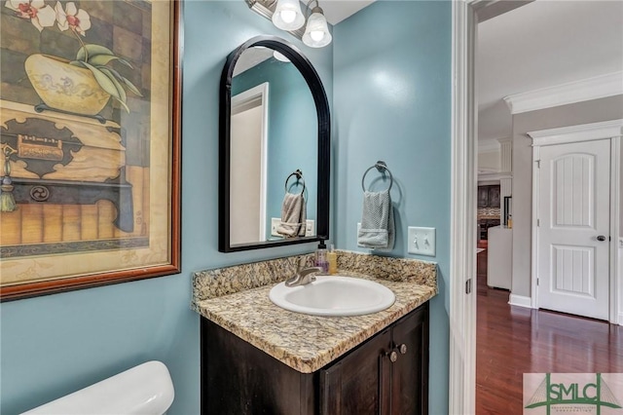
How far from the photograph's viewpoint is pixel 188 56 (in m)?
1.07

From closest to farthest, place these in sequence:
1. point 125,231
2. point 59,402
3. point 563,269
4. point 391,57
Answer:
1. point 59,402
2. point 125,231
3. point 391,57
4. point 563,269

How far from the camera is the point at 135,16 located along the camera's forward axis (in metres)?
0.96

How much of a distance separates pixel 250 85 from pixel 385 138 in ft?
2.21

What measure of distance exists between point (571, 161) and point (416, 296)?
3.31 m

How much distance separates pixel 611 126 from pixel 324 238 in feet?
11.2

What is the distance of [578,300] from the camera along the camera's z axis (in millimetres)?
3221

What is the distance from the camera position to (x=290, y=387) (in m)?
0.79

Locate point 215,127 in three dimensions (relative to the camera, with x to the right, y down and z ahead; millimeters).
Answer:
(-371, -311, 1150)

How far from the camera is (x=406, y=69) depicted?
54.1 inches

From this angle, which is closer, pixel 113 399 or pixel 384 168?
pixel 113 399

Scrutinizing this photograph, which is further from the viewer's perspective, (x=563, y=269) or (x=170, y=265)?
(x=563, y=269)

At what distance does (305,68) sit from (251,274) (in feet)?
3.34

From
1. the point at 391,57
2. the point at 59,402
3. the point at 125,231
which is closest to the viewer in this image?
the point at 59,402

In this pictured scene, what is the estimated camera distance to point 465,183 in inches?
48.0

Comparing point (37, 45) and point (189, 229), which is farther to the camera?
point (189, 229)

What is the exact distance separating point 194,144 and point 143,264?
449mm

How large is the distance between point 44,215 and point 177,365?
2.09ft

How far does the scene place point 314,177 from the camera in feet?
5.22

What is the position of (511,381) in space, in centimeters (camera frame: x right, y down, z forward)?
(137, 119, 204)

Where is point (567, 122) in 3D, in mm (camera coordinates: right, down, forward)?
(2800, -933, 3260)

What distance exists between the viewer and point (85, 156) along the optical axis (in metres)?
0.86

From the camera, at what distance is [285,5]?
116 cm
